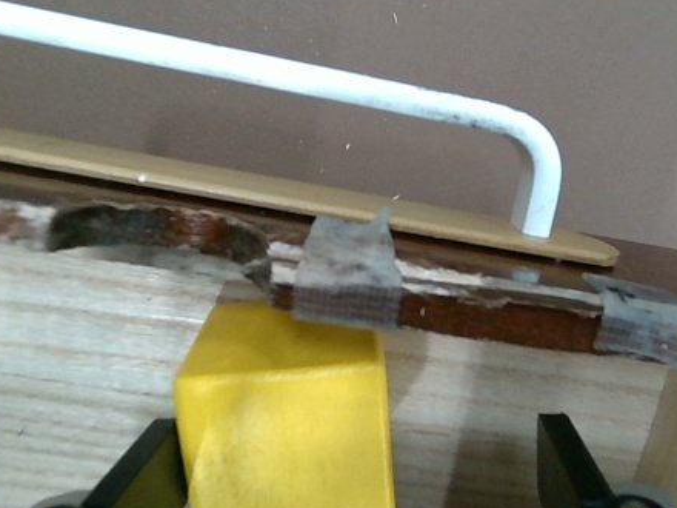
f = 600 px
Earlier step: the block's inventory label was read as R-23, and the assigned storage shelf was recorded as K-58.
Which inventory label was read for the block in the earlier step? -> R-23
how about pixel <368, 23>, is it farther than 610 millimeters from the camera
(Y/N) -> N
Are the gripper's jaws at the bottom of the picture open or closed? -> They are open.
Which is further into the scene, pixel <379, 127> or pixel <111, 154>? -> Pixel <379, 127>
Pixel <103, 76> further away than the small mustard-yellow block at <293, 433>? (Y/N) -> Y
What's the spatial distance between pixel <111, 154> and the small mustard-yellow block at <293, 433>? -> 80 millimeters
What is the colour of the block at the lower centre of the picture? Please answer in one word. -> Yellow
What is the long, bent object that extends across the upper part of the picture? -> It is a white bar handle.
